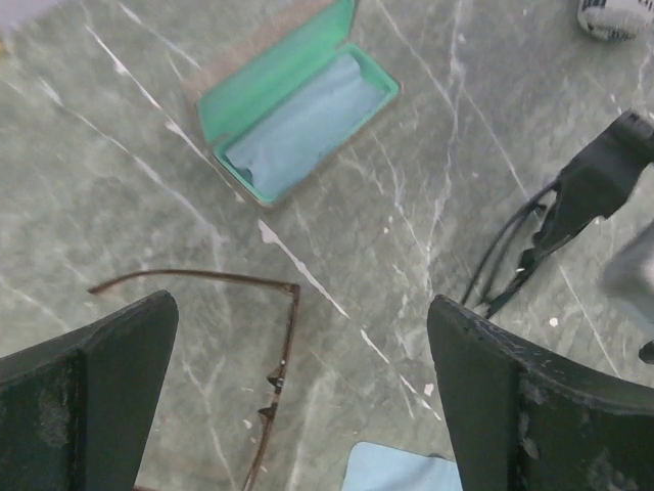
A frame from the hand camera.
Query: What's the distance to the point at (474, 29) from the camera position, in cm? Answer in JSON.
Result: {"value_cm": 42.0}
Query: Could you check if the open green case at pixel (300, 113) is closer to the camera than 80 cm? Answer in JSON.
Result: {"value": true}
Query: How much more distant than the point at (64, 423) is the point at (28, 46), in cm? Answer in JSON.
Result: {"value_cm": 28.6}
